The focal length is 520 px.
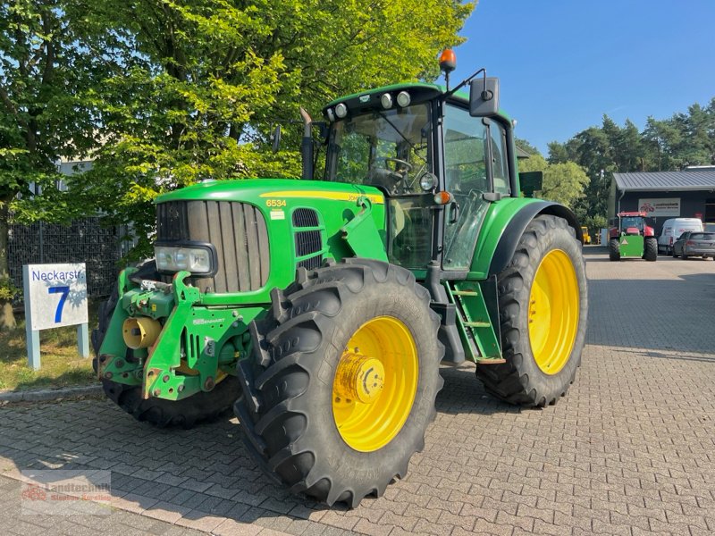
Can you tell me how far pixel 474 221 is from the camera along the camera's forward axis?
4.67 metres

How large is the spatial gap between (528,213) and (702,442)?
2.21m

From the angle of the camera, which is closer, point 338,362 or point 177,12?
point 338,362

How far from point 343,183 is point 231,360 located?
1748 mm

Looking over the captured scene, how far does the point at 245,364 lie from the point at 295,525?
91cm

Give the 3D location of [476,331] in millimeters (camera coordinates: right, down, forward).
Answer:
(979, 524, 4270)

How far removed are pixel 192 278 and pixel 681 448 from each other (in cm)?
364

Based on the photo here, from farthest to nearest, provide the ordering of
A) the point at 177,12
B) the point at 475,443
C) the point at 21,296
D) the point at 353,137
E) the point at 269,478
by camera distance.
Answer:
the point at 21,296 → the point at 177,12 → the point at 353,137 → the point at 475,443 → the point at 269,478

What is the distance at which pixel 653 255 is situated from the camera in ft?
81.0

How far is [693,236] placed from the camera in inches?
969

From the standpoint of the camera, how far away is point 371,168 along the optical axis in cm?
456

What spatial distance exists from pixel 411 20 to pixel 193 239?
22.7 ft

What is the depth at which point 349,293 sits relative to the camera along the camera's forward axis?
2945 millimetres

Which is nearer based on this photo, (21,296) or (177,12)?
(177,12)

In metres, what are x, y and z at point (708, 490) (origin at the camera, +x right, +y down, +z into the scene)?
(2.12, 1.35, 3.15)

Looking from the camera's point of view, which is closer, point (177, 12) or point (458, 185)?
point (458, 185)

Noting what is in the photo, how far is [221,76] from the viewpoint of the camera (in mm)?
7617

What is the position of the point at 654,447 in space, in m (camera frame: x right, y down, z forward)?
(2.16, 1.30, 3.79)

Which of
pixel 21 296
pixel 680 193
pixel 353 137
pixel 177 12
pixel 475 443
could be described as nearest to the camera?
pixel 475 443

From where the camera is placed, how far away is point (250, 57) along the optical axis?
714 centimetres

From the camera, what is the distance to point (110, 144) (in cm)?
696

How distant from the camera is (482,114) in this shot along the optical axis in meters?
3.80

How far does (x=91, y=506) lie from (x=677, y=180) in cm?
4107
